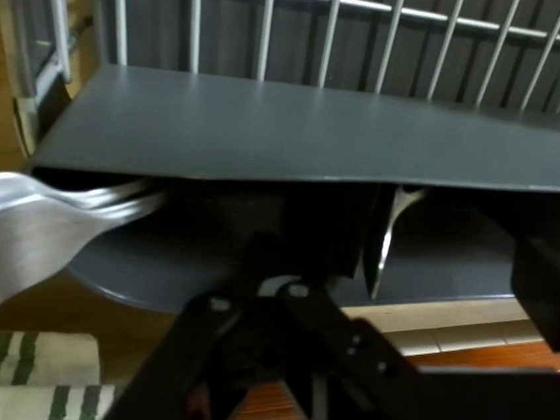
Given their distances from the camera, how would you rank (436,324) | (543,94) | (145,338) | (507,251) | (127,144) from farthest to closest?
(436,324) > (145,338) > (543,94) > (507,251) > (127,144)

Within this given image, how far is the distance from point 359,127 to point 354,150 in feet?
0.090

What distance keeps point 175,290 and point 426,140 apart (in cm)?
11.1

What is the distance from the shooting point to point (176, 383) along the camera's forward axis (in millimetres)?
91

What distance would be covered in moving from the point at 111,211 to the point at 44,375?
11.0 cm

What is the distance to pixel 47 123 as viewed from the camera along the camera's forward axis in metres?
0.171

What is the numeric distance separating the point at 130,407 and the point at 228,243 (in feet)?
0.359

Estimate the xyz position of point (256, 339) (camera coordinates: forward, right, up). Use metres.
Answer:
(0.114, -0.005, -0.030)

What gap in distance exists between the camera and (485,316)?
1.486ft

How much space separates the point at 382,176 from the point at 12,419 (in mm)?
173

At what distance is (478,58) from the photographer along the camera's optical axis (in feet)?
0.830

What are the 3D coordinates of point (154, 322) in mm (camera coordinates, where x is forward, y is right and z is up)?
(384, -94, -86)

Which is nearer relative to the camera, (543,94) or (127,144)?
(127,144)

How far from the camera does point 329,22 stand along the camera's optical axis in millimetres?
227

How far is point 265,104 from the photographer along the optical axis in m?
0.202

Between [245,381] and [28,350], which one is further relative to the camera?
[28,350]

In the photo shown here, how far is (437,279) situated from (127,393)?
0.138 metres

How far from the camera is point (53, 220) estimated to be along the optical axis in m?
0.136

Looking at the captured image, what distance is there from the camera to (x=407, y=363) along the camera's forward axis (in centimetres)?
8.7

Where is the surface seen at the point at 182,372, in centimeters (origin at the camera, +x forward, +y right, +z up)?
(9.4, -1.8, -3.1)

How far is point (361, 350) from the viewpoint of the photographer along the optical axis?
91 millimetres

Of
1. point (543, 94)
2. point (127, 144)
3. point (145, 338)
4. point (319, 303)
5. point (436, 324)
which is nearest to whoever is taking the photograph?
point (319, 303)

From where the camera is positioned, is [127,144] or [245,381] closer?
[245,381]
